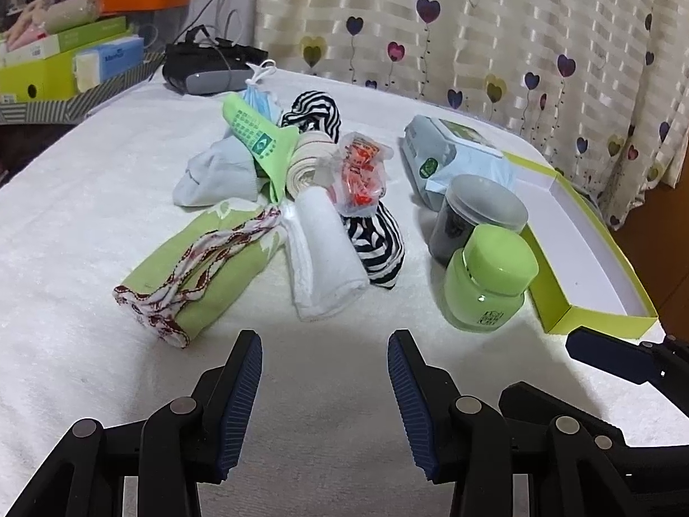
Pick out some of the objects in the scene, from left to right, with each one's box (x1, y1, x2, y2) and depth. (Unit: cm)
green rolled cloth: [113, 202, 284, 348], 17.3 cm
light gray cloth: [173, 136, 259, 207], 25.1 cm
green plastic packet: [223, 93, 300, 203], 26.2 cm
black white striped cloth: [280, 91, 405, 289], 24.1 cm
white rolled towel: [281, 187, 369, 321], 20.6 cm
white rolled towel: [286, 130, 338, 198], 29.0 cm
clear plastic candy bag: [314, 133, 393, 217], 25.1 cm
wet wipes package: [401, 115, 514, 211], 32.3 cm
gray plastic container: [429, 174, 528, 267], 24.2 cm
green jar: [444, 224, 538, 332], 19.2 cm
green cardboard box tray: [505, 153, 658, 339], 28.9 cm

